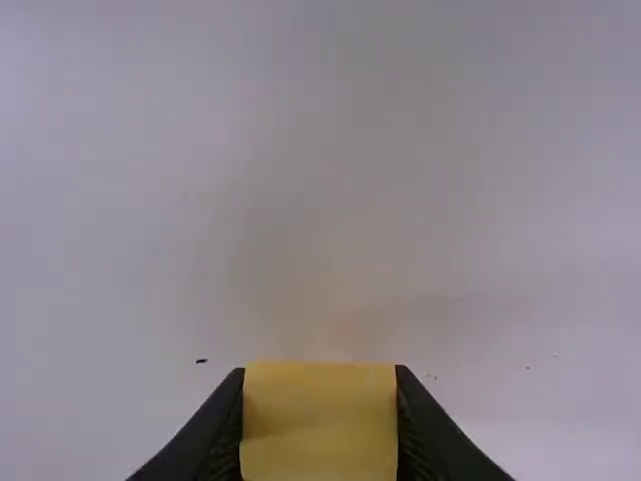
Input: Please report the distance between the fingertips and the yellow block at pixel (318, 421).
(A) 0.033 meters
(B) 0.156 meters
(C) 0.071 meters
(D) 0.015 meters
Output: (D) 0.015 meters
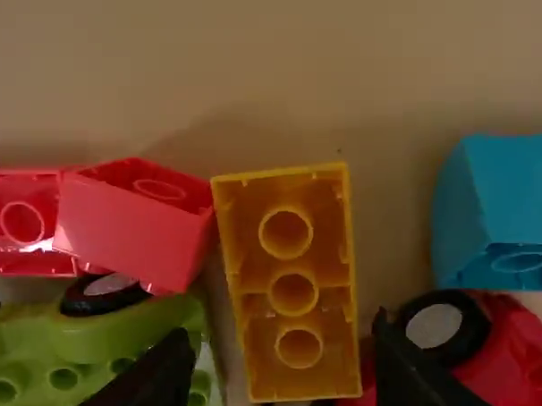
Input: Please report the distance between the fingertips and the red block at pixel (136, 224).
(A) 0.035 meters
(B) 0.050 meters
Output: (B) 0.050 meters
